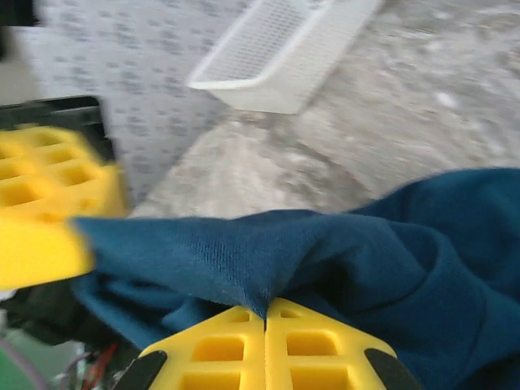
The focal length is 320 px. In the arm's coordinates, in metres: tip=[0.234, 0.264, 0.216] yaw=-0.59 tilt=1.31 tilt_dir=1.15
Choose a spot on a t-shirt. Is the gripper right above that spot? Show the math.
T-shirt: at (244, 252)
Going straight down, the gripper lands at: (264, 315)
Offset right in the image ~ 0.007 m (measured in the arm's xy plane; from this camera angle, the point appears left of the landing spot)
Offset up in the image ~ 0.008 m
Image right, in the arm's axes = (cos(yaw), sin(yaw)) = (cos(-0.59), sin(-0.59)) = (0.831, -0.556)
Image up, in the arm's axes = (-sin(yaw), cos(yaw)) = (0.556, 0.831)
Move = offset right * image right + offset up * image up = 0.007 * (0.831, -0.556) + 0.008 * (0.556, 0.831) = (0.010, 0.003) m
New position = tip + move = (0.234, 0.264) + (0.010, 0.003) = (0.244, 0.267) m
Distance to move = sqrt(0.010**2 + 0.003**2) = 0.010 m
Lined up (within 0.02 m)? 0.010 < 0.02, so yes
